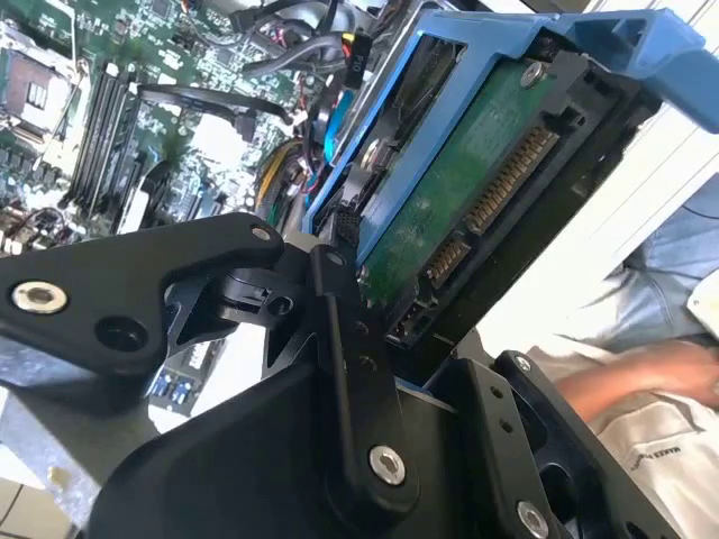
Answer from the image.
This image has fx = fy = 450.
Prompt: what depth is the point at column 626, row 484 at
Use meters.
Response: I'd estimate 0.090 m.

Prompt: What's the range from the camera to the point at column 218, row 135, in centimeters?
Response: The point at column 218, row 135 sits about 40.7 cm away.

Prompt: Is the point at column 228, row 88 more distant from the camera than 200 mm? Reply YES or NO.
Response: YES

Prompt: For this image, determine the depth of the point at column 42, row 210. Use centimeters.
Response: About 44.4 cm.

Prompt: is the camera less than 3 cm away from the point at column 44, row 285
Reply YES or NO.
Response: NO

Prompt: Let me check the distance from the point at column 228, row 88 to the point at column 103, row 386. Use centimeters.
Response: Approximately 38.2 cm.

